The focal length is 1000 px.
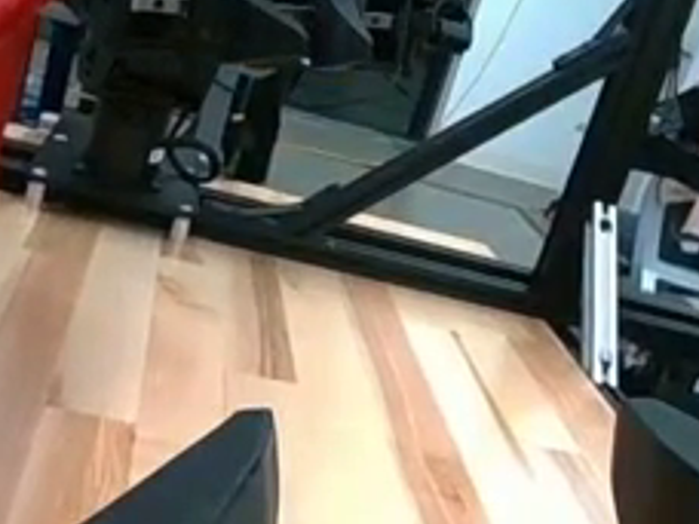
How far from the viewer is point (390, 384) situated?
62.1 cm

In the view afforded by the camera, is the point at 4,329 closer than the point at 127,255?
Yes

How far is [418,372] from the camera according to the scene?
650 millimetres

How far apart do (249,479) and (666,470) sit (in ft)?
0.124

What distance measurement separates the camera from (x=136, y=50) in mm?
581

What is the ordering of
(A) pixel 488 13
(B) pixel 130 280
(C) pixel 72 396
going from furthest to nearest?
(A) pixel 488 13 → (B) pixel 130 280 → (C) pixel 72 396

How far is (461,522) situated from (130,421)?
6.73 inches

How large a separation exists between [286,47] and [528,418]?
277 mm

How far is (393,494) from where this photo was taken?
1.634 ft

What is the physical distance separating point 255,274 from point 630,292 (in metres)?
0.363

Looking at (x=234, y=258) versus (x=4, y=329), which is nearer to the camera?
(x=4, y=329)

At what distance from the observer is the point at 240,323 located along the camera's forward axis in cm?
64.0

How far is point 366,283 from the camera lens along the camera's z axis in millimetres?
790

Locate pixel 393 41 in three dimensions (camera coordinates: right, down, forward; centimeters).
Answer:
(2.8, -14.0, 63.5)

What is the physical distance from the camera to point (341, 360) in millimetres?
636

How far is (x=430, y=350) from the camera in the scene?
694 mm

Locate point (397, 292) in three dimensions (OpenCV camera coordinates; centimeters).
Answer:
(3.8, 2.5, 78.6)

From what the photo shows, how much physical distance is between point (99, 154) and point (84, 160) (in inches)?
0.70

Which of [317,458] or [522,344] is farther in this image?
[522,344]

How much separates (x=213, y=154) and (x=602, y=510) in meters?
0.397

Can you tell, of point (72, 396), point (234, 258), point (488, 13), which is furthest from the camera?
point (488, 13)

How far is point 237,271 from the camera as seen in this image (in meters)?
0.724

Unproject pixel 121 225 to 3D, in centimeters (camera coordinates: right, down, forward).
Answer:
(-17.0, -2.7, 74.3)
